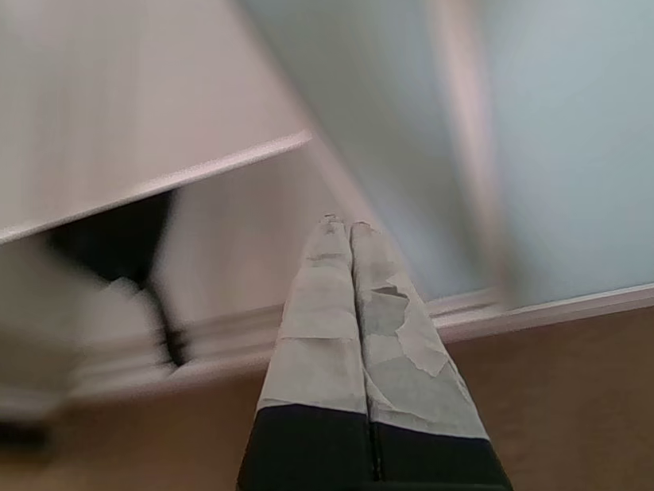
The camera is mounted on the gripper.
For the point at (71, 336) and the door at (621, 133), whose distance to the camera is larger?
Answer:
the point at (71, 336)
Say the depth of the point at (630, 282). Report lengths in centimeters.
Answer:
Around 76.2 cm.
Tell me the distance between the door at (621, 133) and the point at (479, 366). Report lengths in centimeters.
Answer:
It's about 56.9 cm.
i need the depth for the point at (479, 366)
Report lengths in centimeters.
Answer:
The camera is 90.3 cm from the point at (479, 366).
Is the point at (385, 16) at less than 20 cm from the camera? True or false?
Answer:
false
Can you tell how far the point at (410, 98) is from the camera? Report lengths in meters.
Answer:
Roughly 0.406 m from the viewpoint.
